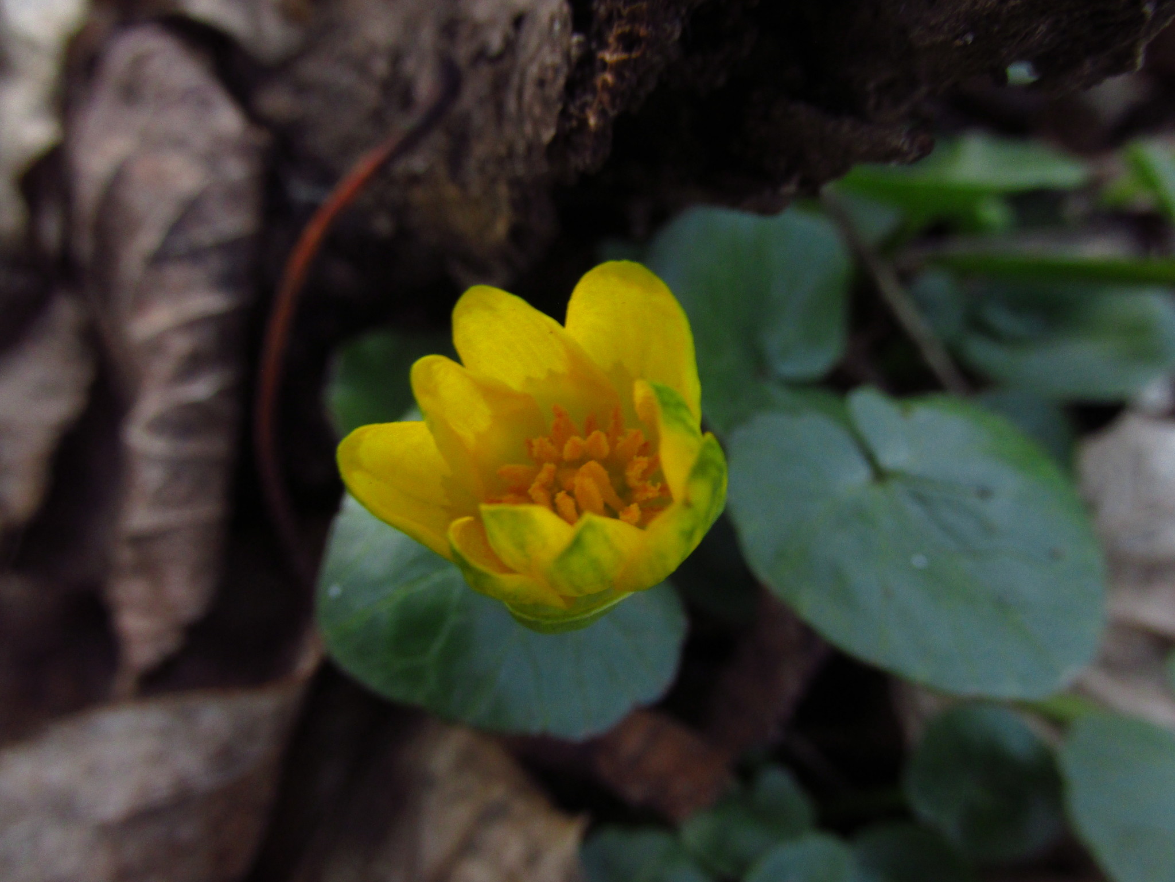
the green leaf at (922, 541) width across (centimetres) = 2.4
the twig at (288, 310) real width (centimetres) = 0.2
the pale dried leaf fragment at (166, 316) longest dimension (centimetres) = 6.7
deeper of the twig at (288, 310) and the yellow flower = twig
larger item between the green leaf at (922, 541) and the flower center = green leaf
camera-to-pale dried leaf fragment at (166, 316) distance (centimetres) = 11.4
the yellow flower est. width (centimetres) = 2.3
